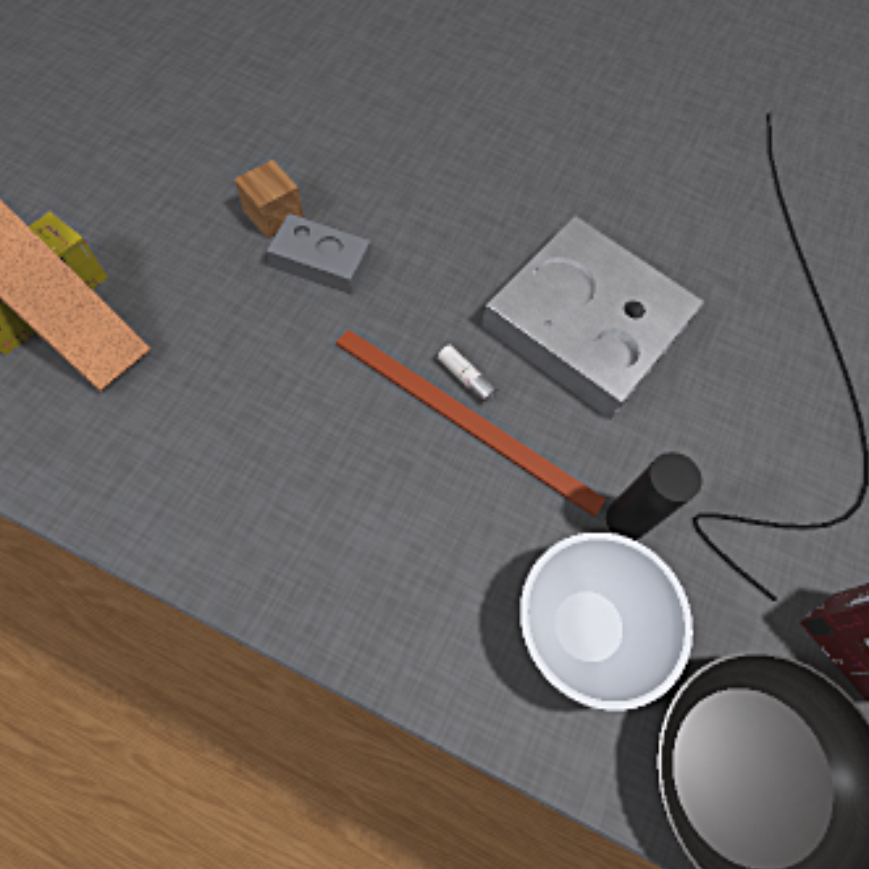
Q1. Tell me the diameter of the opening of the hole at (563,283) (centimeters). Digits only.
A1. 5

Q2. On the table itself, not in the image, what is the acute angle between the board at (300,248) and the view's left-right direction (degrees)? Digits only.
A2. 20

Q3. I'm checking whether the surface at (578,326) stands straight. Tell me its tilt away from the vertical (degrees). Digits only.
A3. 89

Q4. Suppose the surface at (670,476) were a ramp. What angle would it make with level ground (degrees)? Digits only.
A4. 1

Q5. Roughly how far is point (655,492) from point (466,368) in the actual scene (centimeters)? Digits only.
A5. 17

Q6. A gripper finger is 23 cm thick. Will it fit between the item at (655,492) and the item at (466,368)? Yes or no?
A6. No.

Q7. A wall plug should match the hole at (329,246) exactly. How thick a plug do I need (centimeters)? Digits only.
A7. 2

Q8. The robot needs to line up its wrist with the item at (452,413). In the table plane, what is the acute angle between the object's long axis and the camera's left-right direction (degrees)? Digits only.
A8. 36

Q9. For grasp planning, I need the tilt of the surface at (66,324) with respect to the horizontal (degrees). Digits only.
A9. 31

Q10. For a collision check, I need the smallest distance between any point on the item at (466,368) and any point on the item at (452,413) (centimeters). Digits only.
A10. 1

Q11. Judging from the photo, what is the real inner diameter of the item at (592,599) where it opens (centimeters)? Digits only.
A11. 9

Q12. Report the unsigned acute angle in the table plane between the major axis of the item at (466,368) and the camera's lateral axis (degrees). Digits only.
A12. 48

